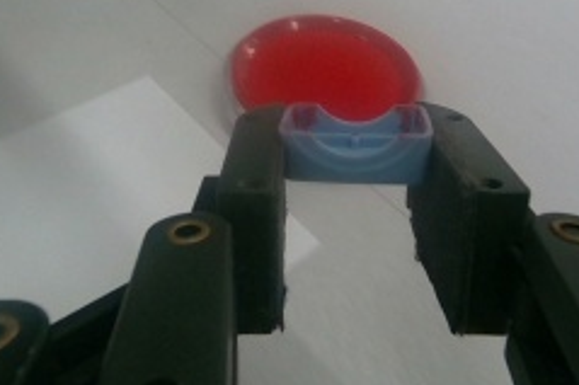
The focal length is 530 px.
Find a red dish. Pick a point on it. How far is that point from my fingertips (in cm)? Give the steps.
Where the fingertips would meet: at (343, 148), depth: about 11.2 cm
Red dish: at (311, 59), depth: about 21.7 cm
Ahead = object depth - fingertip depth = 21.7 - 11.2 = 10.5 cm
Right of the fingertips: about -0.5 cm
Down from the fingertips: about -3.1 cm
Straight-line distance = sqrt(ahead^2 + right^2 + down^2) = sqrt(10.5^2 + (-0.5)^2 + (-3.1)^2) = 11.0 cm
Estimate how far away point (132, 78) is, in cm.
21.8
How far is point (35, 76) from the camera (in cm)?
21.4
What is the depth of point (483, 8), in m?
0.282
